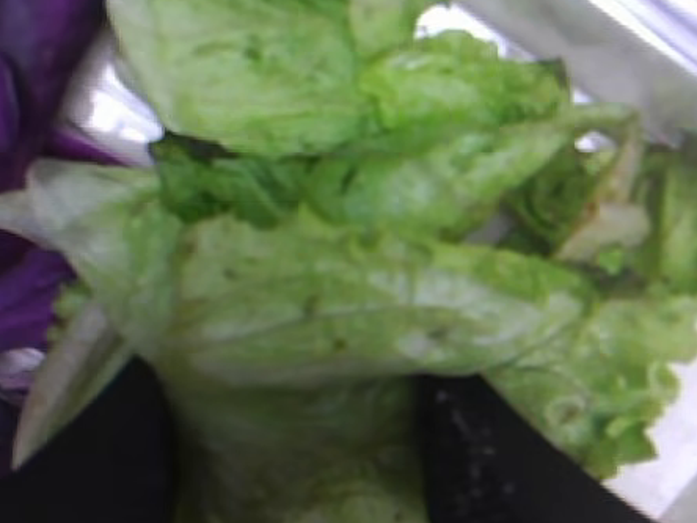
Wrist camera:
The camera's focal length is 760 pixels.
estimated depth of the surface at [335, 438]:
9.7 cm
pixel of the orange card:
orange card not visible
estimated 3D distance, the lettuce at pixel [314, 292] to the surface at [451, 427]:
2.3 cm
